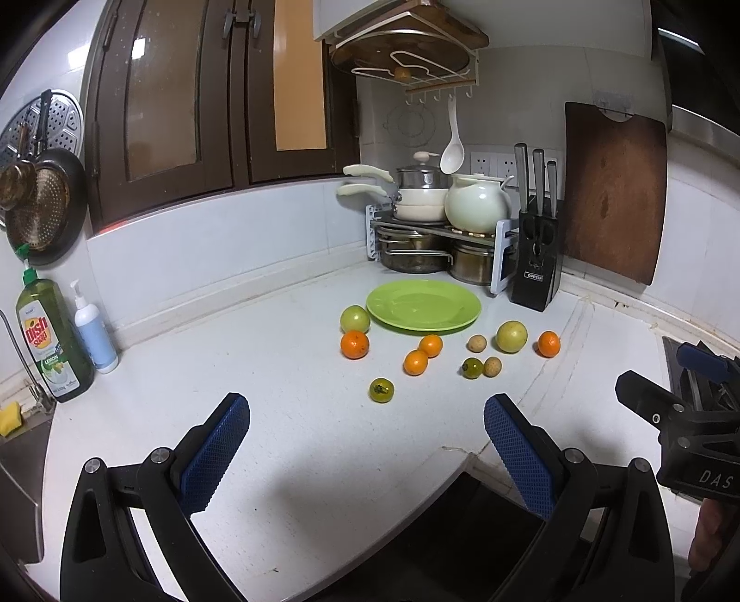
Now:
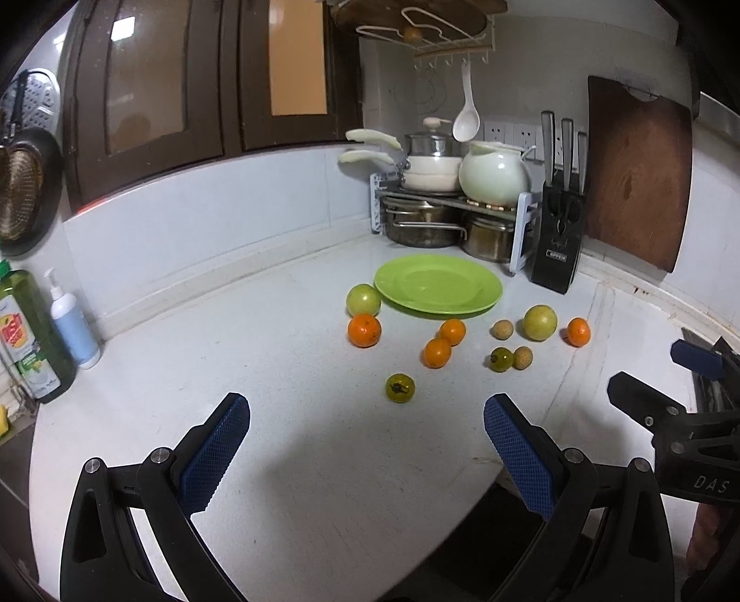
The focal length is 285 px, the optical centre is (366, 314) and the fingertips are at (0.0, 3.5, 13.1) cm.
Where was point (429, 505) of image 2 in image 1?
[402, 482]
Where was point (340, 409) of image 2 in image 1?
[331, 407]
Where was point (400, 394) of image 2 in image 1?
[381, 394]
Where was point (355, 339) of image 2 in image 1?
[346, 351]
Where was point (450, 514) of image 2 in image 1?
[420, 490]
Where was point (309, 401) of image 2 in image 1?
[305, 401]
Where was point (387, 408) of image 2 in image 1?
[371, 406]
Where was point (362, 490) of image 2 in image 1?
[347, 470]
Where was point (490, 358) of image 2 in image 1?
[462, 367]
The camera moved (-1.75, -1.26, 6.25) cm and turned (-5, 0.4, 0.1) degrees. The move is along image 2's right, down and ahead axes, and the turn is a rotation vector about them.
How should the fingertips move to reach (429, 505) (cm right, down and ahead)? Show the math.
Match in image 1: (402, 482)
Lens distortion: too large to triangulate
Depth ≈ 18.3 cm
Right of the camera ≈ 4.9 cm
Down from the camera ≈ 15.0 cm
From the fingertips = (right, down, depth) − fingertips = (4.9, 15.0, 18.3) − (0.0, 3.5, 13.1) = (4.9, 11.5, 5.2) cm
Would closing now pinch that exact spot? no
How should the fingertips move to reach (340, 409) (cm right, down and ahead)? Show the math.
Match in image 1: (331, 407)
Lens distortion: small
Corrected for the turn = (331, 407) rotated by (5, -0.4, -0.1) degrees = (330, 380)
Parallax in y = 380 − 409 = -29 px
Pixels from centre = 380 − 314 = 66 px
Depth = (focal length × move down − pixels from centre × move ahead) ÷ parallax = (285 × (-1.26) − 66 × 6.25) ÷ (-29) = (-359.1 − 412.5) ÷ (-29) = -771.6 ÷ (-29) = 26.6 cm
Right of the camera ≈ -2.6 cm
Down from the camera ≈ 9.3 cm
From the fingertips = (right, down, depth) − fingertips = (-2.6, 9.3, 26.6) − (0.0, 3.5, 13.1) = (-2.6, 5.8, 13.5) cm
Would closing now pinch that exact spot? no
